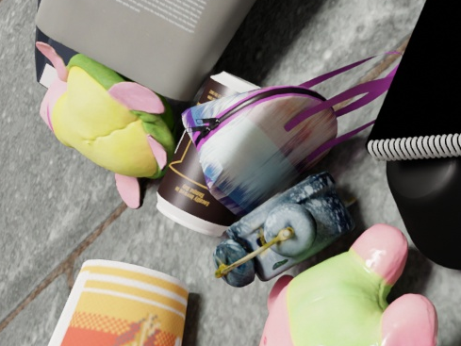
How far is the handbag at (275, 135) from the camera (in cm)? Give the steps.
Endpoints: (194, 147), (395, 70)
Actual span ≈ 16.0 cm
Span in the image = √((395 − 194)² + (147 − 70)²) = 215 px
Focal length ≈ 870 px
Depth = focal length × actual span ÷ span in the image = 870 × 16.0 ÷ 215 = 64.7 cm
